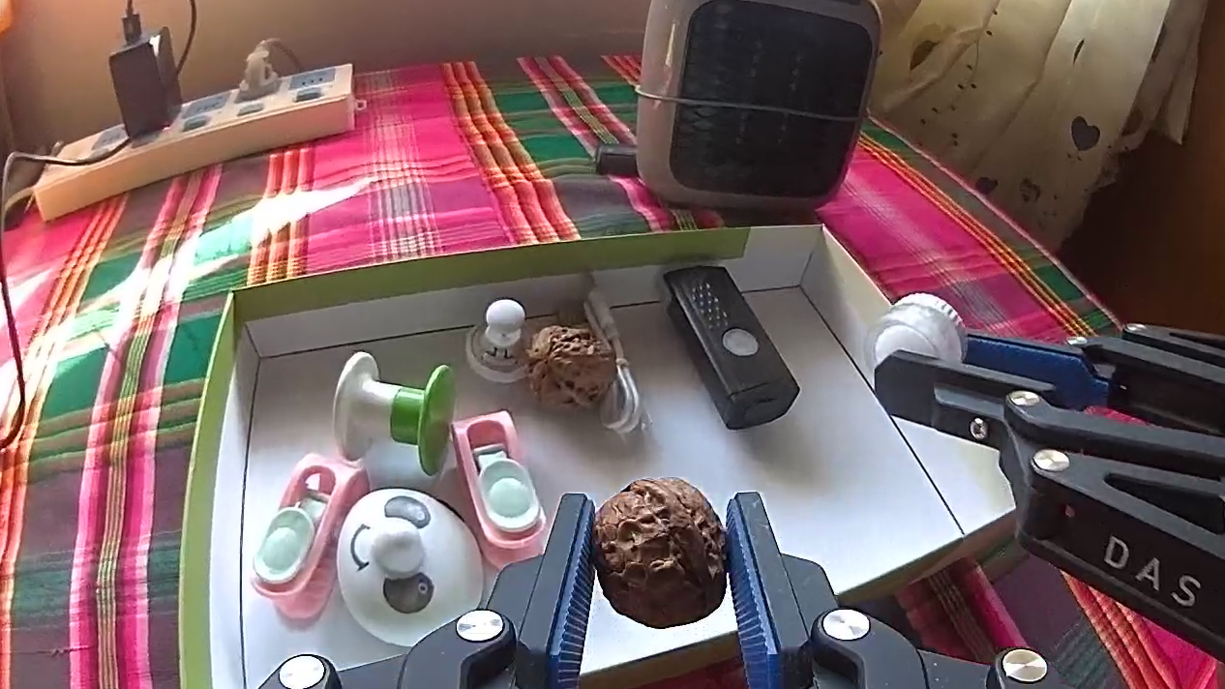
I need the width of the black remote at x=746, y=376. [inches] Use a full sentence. Edge to edge, the black remote at x=746, y=376 spans 1.1 in.
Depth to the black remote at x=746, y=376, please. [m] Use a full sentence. Relative to the camera, the black remote at x=746, y=376 sits at a depth of 0.197 m.
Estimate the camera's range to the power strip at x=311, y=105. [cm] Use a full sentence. The distance between the lens and the power strip at x=311, y=105 is 30.4 cm.
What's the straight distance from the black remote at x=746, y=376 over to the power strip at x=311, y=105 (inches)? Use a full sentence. The distance from the black remote at x=746, y=376 to the power strip at x=311, y=105 is 12.4 in.
